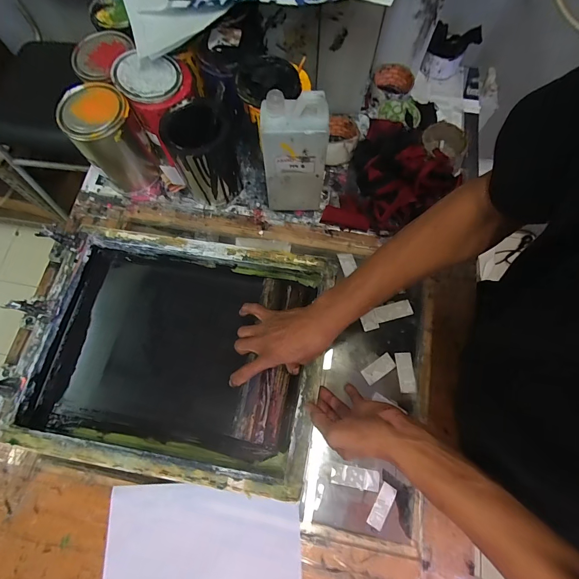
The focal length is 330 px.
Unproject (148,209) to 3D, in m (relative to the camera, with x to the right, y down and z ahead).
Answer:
(-0.266, -0.150, 0.618)

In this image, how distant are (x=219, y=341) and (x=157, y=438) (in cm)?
17.0

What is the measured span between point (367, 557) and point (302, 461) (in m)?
0.158

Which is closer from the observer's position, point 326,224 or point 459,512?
point 459,512

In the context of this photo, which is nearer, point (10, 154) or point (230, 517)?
point (230, 517)

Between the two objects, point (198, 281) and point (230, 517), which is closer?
point (230, 517)

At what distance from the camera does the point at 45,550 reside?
17.99 inches

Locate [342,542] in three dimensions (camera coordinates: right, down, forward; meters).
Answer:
(0.074, 0.351, 0.456)

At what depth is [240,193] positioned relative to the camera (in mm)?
624

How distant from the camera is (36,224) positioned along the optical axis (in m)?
1.331

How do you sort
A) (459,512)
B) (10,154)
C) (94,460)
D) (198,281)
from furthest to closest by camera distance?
(10,154)
(198,281)
(94,460)
(459,512)

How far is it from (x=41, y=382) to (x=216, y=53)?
0.591 metres

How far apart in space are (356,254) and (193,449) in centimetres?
41.4

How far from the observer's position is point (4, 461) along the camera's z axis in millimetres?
494

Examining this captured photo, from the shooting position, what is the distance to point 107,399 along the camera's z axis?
514 mm

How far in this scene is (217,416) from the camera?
19.88 inches

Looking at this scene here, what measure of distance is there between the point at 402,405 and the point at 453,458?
165 millimetres

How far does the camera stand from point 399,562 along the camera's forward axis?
446 millimetres

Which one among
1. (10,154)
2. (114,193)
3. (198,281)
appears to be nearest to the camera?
(198,281)

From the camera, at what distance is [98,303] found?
551 millimetres

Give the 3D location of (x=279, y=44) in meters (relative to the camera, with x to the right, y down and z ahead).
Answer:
(-0.016, -0.394, 0.530)

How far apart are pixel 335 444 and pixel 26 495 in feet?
1.517

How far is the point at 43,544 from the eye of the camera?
1.508ft
